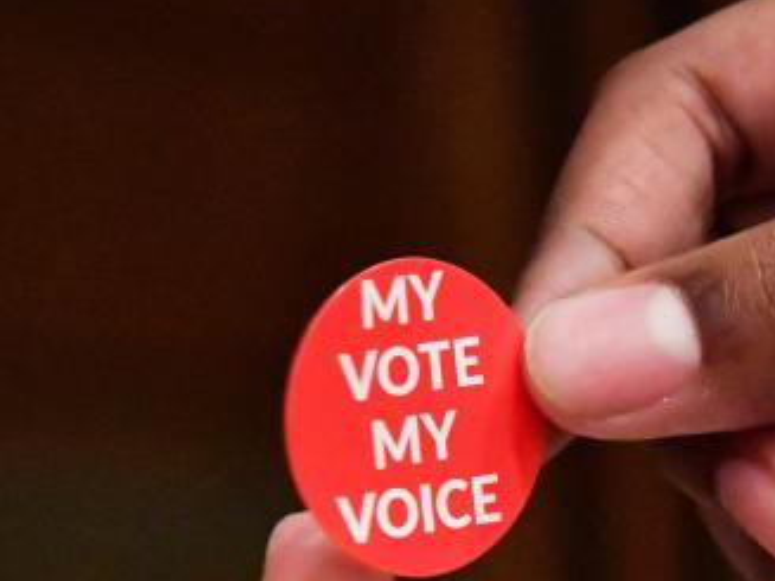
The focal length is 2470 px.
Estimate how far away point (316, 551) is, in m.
0.224
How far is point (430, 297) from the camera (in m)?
0.219
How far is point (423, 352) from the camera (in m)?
0.220
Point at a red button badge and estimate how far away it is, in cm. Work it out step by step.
Pixel: (413, 418)
Edge pixels: (406, 259), (420, 575)
Size in pixels = sqrt((420 - 406)^2 + (575 - 259)^2) = 316 px
Real size: about 2.8 cm
Distance = focal length * real size / size in pixels = 2470 * 2.8 / 316 = 21.9 cm
